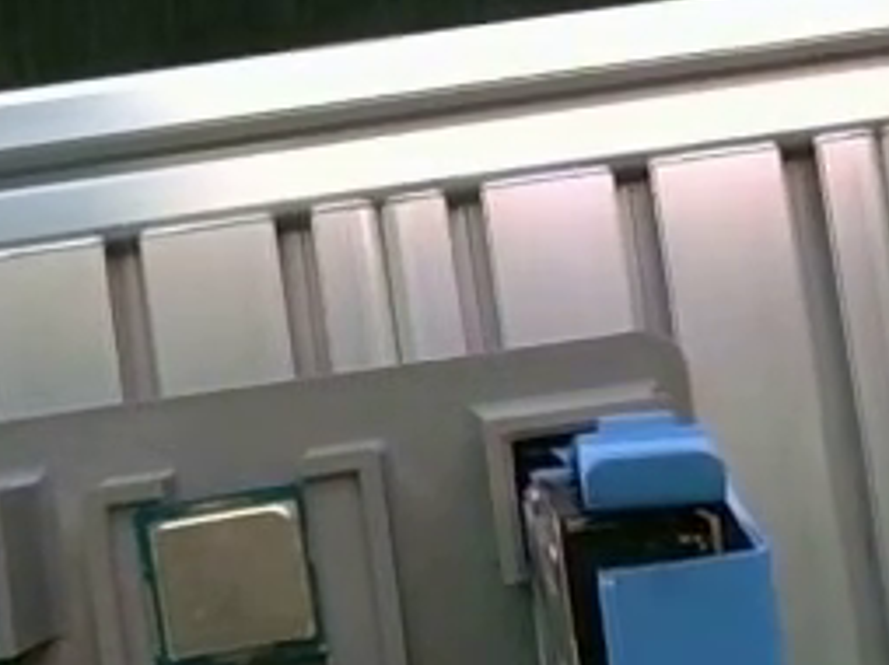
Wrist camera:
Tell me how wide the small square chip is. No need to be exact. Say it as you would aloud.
three centimetres
